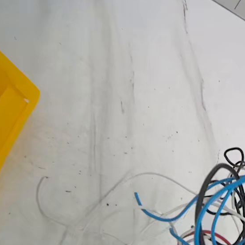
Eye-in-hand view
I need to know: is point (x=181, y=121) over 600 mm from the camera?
nope
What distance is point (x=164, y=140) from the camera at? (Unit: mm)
around 362 mm
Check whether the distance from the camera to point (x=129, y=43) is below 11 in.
nope
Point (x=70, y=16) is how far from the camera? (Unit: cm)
around 41.3 cm
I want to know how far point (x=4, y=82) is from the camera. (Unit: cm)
around 30.2 cm
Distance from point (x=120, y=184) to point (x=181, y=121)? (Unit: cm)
around 10.8 cm
